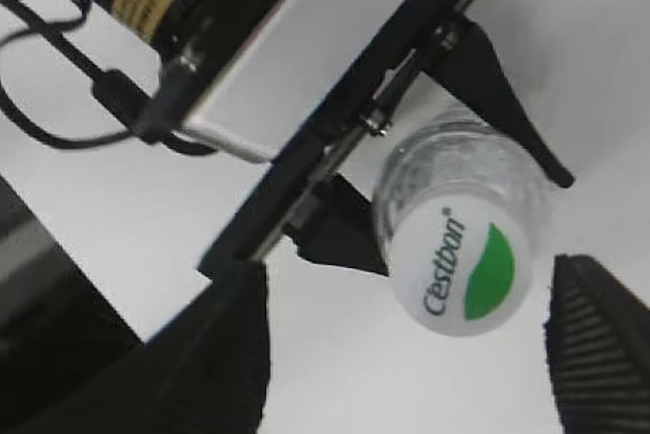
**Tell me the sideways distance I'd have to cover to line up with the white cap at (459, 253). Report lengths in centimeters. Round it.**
Right by 1cm.

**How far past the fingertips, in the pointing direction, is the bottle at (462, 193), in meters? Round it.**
Roughly 0.03m.

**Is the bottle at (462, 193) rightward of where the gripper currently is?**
Yes.

